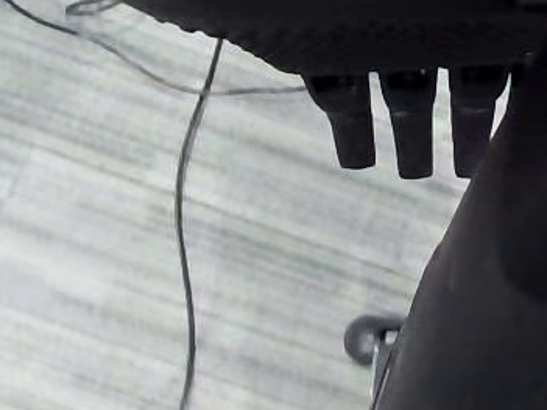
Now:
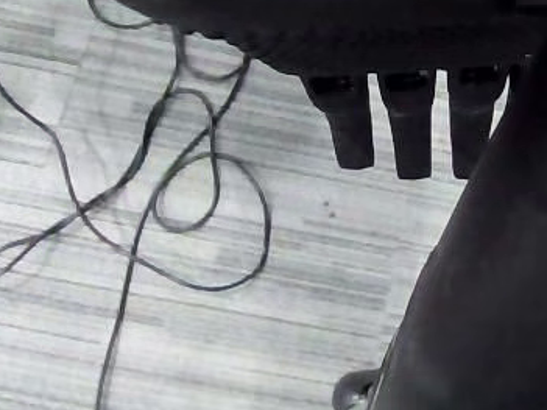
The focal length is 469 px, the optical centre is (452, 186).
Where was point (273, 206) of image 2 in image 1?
hidden
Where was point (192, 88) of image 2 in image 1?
out of view
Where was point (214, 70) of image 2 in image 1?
out of view
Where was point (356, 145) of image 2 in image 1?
on the gripper
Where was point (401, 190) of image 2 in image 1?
hidden
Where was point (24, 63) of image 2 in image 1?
out of view
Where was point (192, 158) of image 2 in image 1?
out of view
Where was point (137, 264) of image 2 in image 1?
hidden
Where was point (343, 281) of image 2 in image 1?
hidden
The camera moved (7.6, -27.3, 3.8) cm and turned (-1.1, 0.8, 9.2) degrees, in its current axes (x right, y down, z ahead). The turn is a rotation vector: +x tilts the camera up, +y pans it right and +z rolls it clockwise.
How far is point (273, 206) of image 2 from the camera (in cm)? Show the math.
In image 1: hidden, so can't triangulate
Depth ~ 61.3 cm
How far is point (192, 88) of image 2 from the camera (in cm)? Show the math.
In image 1: out of view, so can't triangulate
Depth ~ 62.8 cm
